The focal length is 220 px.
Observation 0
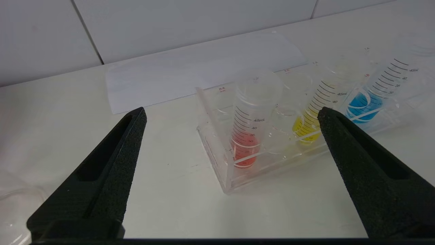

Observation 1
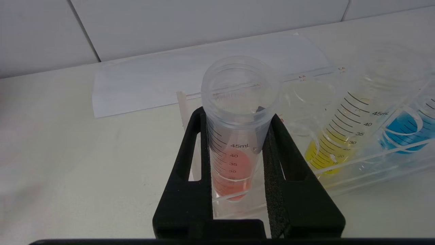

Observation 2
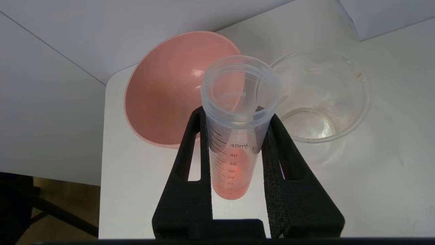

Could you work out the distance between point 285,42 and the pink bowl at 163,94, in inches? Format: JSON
{"answer_in": 7.5}

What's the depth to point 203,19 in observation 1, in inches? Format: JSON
{"answer_in": 12.3}

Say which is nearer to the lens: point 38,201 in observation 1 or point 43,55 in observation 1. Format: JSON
{"answer": "point 38,201 in observation 1"}

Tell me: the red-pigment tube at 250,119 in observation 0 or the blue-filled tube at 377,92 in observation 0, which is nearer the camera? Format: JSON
{"answer": "red-pigment tube"}

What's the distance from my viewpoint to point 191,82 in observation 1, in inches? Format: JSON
{"answer_in": 10.9}

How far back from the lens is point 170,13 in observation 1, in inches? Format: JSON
{"answer_in": 11.6}

